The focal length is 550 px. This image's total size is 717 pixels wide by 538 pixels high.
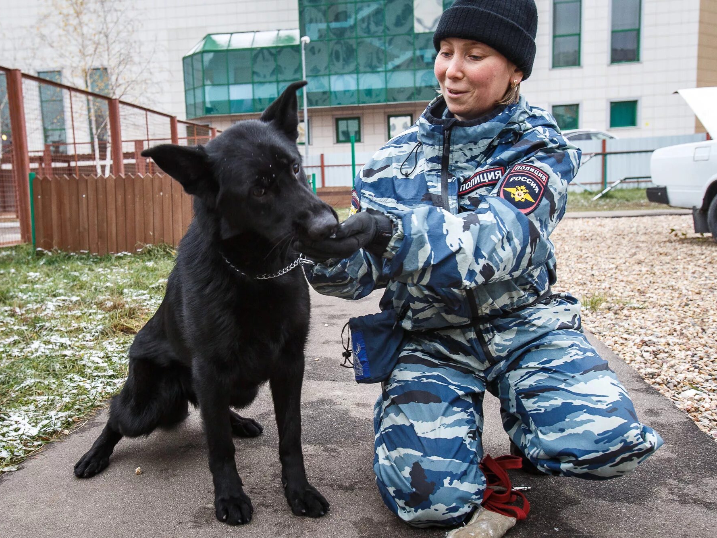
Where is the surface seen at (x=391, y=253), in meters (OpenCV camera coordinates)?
(0.10, -0.05, 1.68)

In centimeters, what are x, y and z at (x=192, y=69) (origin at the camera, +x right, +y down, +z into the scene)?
(-805, -971, 2695)

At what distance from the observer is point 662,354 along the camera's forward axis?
3.33 metres

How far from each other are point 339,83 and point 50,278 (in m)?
21.6

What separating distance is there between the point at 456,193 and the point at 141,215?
6.58m

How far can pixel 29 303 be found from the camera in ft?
15.8

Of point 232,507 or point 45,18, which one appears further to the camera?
point 45,18

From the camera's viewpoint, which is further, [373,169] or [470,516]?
[373,169]

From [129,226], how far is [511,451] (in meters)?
6.82

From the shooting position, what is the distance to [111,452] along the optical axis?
2.28 m

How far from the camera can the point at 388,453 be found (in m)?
1.90

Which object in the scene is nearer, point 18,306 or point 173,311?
point 173,311

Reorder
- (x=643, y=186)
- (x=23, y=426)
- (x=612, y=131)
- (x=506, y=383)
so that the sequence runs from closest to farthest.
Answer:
(x=506, y=383), (x=23, y=426), (x=643, y=186), (x=612, y=131)

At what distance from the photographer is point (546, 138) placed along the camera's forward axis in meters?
2.02

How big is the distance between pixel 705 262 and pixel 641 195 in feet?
38.5

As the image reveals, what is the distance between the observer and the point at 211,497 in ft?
6.56

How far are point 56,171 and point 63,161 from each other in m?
0.37

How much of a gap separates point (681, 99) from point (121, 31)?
25230 mm

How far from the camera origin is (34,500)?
1998 millimetres

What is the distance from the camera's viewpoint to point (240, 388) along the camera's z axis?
2.04m

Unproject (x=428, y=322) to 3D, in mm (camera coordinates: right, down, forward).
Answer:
(263, 201, 2080)

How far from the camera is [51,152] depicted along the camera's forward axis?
1074 cm

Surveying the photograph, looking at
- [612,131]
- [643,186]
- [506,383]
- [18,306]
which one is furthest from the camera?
[612,131]
